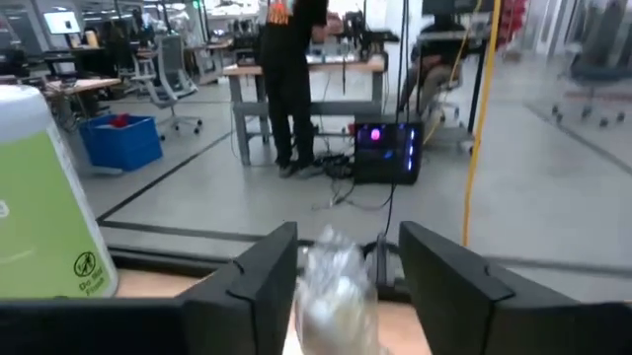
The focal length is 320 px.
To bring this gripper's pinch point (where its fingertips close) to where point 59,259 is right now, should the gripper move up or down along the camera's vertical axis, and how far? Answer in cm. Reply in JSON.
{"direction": "down", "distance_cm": 5.2}

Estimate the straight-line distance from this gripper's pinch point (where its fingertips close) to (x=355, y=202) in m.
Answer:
2.023

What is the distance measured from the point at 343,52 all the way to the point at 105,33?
13.210ft

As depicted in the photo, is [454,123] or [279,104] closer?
[279,104]

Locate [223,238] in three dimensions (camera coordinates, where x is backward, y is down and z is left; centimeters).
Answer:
(-183.1, 34.2, 54.1)

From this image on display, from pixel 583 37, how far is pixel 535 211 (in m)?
2.996

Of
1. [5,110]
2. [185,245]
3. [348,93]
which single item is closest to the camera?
[5,110]

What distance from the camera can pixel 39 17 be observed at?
163.38 inches

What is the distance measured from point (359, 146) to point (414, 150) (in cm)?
38.0

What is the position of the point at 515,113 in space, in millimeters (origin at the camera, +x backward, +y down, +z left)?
(-3770, -776, -2366)

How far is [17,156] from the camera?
0.236 metres

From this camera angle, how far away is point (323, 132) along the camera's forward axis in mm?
2669

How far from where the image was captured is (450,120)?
3.225m

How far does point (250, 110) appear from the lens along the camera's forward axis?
2552 mm

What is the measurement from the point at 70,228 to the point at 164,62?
11.800 feet

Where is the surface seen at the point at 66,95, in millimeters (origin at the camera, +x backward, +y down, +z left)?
(-2269, -603, 1809)

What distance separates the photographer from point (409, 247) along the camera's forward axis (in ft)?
0.317

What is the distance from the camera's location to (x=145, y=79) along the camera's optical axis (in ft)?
11.185

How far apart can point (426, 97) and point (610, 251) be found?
169.1 centimetres

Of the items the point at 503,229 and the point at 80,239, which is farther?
the point at 503,229

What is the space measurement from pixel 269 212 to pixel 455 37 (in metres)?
1.984

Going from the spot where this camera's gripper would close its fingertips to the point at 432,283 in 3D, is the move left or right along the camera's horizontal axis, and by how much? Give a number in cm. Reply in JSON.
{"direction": "right", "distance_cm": 1.9}

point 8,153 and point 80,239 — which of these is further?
point 80,239

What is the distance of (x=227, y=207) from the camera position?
7.015ft

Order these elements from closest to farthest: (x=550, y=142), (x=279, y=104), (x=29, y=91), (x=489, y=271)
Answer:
1. (x=489, y=271)
2. (x=29, y=91)
3. (x=279, y=104)
4. (x=550, y=142)

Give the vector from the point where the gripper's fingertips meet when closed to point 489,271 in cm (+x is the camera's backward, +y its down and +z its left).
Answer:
(4.0, 0.2, -2.7)

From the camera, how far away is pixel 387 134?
222.8 centimetres
